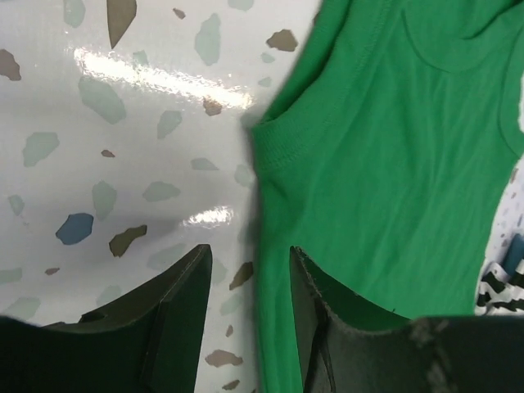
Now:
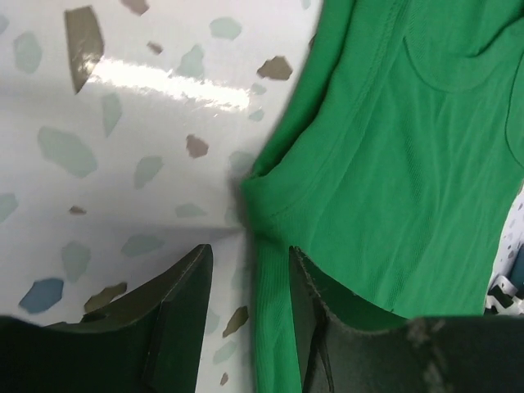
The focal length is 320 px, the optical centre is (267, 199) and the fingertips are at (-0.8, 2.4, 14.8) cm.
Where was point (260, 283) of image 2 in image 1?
[264, 229]
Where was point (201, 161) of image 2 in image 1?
[216, 118]
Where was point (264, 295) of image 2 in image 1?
[268, 240]
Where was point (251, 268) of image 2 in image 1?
[256, 222]
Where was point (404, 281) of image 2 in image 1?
[399, 252]
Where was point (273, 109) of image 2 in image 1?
[280, 75]
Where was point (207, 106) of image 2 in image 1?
[222, 69]
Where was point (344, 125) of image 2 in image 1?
[346, 86]
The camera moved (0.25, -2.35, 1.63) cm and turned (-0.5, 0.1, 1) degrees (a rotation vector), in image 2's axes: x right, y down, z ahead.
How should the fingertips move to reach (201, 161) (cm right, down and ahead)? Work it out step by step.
Match in image 1: (216, 118)
Lens distortion: small
Corrected for the turn = (216, 118) rotated by (0.5, -0.1, -1) degrees = (214, 116)
Disparity in y = 116 - 161 = -45 px
Pixels from centre = 116 - 199 = -83 px
Depth = (focal length × move down - pixels from centre × move ahead) / disparity = (320 × (-2.35) - (-83) × 1.63) / (-45) = (-752 - (-135.29)) / (-45) = -616.71 / (-45) = 13.7 cm
Right of the camera = (x - centre x) × depth / focal length = (201 - 267) × 13.7 / 320 = -2.8 cm
Down from the camera = (y - centre y) × depth / focal length = (161 - 199) × 13.7 / 320 = -1.6 cm
Offset = (right, down, depth) - fingertips = (-2.8, -1.6, 13.7) - (-0.8, 2.4, 14.8) = (-2.0, -4.0, -1.1) cm
Between the fingers? no
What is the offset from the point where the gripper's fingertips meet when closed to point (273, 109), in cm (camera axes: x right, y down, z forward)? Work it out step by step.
Match in image 1: (280, 75)
Lens distortion: small
Corrected for the turn = (280, 75) rotated by (0.5, -0.1, -1) degrees = (277, 72)
Disparity in y = 72 - 109 = -37 px
Pixels from centre = 72 - 199 = -127 px
Depth = (focal length × move down - pixels from centre × move ahead) / disparity = (320 × (-2.35) - (-127) × 1.63) / (-37) = (-752 - (-207.01)) / (-37) = -544.99 / (-37) = 14.7 cm
Right of the camera = (x - centre x) × depth / focal length = (273 - 267) × 14.7 / 320 = 0.3 cm
Down from the camera = (y - centre y) × depth / focal length = (109 - 199) × 14.7 / 320 = -4.1 cm
Offset = (right, down, depth) - fingertips = (0.3, -4.1, 14.7) - (-0.8, 2.4, 14.8) = (1.1, -6.5, -0.1) cm
Between the fingers? no
